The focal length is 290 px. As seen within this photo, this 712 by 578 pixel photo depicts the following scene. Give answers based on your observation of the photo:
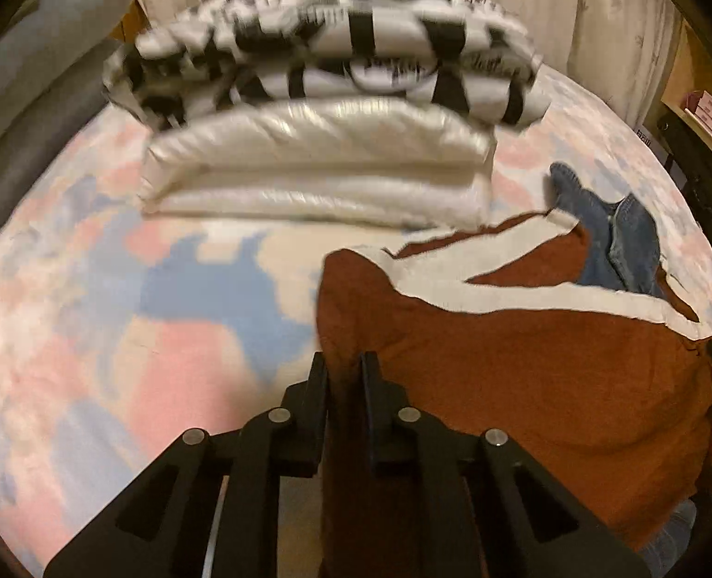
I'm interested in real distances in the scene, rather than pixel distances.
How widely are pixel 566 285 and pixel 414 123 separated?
14.8 cm

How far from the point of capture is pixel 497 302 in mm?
155

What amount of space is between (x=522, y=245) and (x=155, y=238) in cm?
27.8

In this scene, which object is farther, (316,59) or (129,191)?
(129,191)

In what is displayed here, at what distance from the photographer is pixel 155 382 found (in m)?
0.128

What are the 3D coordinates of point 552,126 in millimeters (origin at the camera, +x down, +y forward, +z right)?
(-304, 375, 368)

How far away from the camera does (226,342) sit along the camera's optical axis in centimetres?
14.5

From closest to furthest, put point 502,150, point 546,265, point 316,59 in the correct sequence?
point 316,59 < point 546,265 < point 502,150

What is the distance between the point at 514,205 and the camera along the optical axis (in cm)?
22.4

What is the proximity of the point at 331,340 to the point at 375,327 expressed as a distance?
0.023m

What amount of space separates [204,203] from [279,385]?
146mm

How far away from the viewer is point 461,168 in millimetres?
175

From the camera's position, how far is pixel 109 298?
0.495 ft

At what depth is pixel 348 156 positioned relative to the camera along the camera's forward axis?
165 millimetres

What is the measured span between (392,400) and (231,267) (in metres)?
0.134

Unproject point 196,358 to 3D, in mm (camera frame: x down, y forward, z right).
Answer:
(39, 139, -89)

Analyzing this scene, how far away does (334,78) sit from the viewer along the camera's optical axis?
0.130 metres

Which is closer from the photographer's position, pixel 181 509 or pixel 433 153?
pixel 181 509

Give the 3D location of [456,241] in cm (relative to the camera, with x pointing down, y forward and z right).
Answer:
(-3.2, 18.4, 6.8)

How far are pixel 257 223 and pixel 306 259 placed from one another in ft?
0.165

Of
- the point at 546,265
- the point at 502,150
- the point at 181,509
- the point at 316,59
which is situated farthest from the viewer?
the point at 502,150

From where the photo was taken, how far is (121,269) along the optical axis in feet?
0.540

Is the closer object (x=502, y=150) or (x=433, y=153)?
(x=433, y=153)
